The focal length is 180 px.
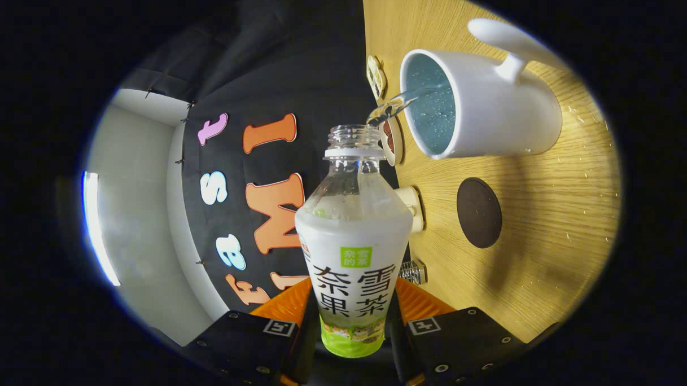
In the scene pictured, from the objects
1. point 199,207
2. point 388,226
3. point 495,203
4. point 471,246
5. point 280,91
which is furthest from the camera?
point 199,207

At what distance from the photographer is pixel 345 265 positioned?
7.6 centimetres

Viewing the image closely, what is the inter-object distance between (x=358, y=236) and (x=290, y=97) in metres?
0.909

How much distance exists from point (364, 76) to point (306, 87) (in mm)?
281

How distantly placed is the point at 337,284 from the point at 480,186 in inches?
7.46

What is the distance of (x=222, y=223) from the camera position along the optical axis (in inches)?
32.67

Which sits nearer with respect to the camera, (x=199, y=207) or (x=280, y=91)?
(x=280, y=91)

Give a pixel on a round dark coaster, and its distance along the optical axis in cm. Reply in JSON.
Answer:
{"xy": [478, 211], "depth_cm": 17.5}

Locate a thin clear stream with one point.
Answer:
[401,99]

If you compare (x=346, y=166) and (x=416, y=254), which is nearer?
(x=346, y=166)

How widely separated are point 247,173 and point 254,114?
0.350 meters

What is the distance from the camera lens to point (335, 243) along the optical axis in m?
0.073

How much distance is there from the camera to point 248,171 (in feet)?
2.543

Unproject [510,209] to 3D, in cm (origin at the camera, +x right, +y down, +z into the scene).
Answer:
(15.6, 1.6, 12.0)

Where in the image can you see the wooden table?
[551, 226]

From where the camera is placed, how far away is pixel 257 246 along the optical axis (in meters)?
0.776

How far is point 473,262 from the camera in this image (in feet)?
0.607

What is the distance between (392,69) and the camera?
37.4 centimetres

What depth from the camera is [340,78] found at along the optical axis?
0.710 meters

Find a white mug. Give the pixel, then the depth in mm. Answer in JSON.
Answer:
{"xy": [483, 109], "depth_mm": 49}

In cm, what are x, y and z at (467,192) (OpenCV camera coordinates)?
(15.7, -0.3, 19.9)
